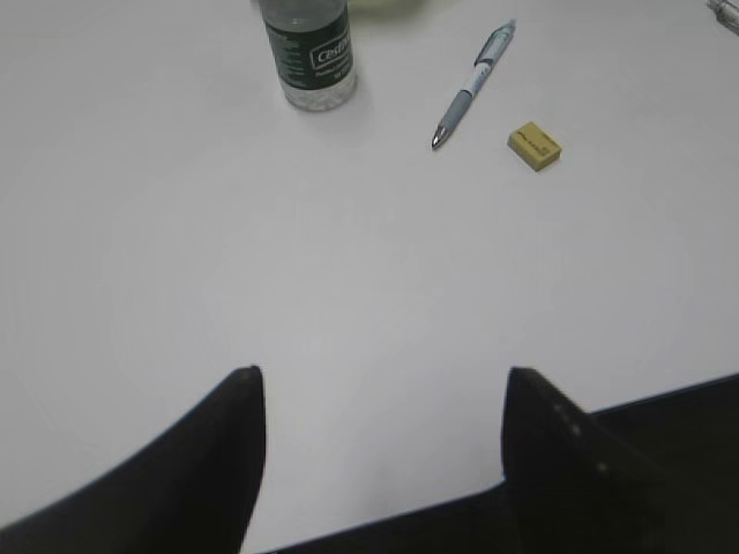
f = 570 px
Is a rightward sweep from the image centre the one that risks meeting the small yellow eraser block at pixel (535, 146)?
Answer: yes
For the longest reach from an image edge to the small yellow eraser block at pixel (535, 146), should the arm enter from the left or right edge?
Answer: left
